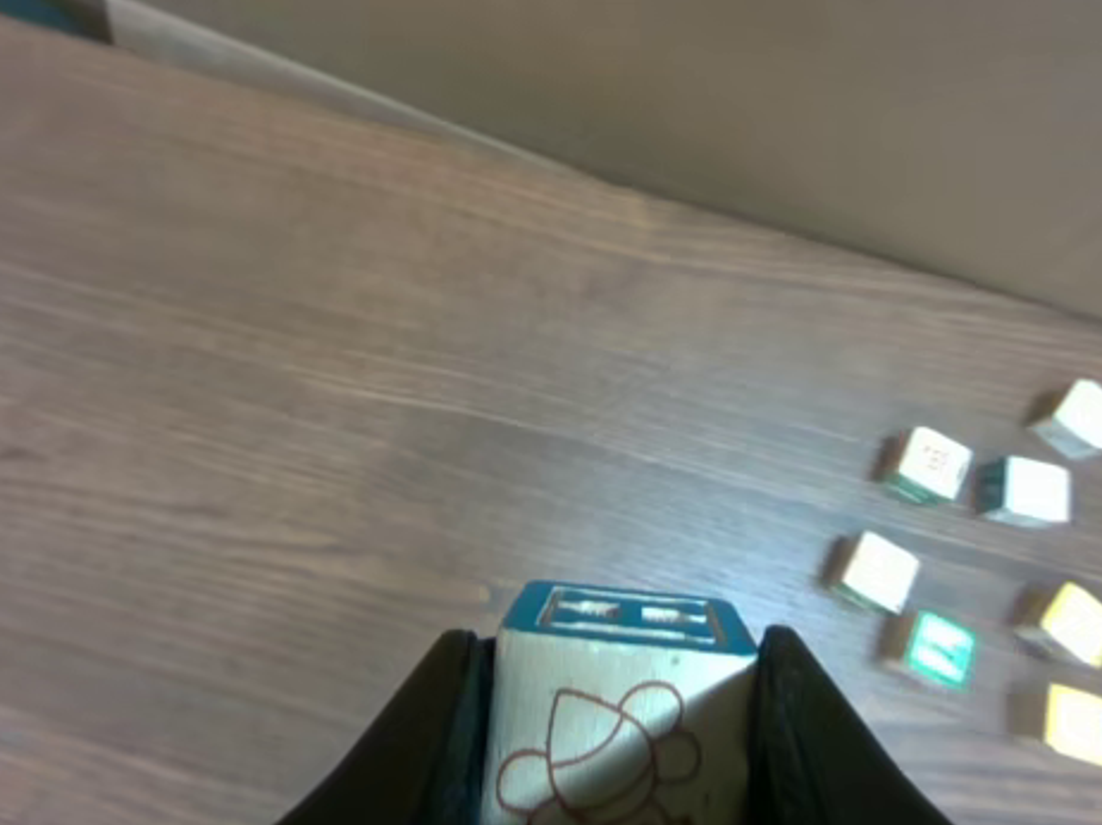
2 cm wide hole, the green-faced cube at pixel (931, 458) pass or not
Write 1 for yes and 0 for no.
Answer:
0
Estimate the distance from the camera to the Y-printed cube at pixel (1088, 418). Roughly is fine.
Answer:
Approx. 43 cm
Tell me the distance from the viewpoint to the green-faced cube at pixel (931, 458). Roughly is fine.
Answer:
Approx. 41 cm
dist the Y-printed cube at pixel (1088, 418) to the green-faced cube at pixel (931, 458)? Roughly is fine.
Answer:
Approx. 10 cm
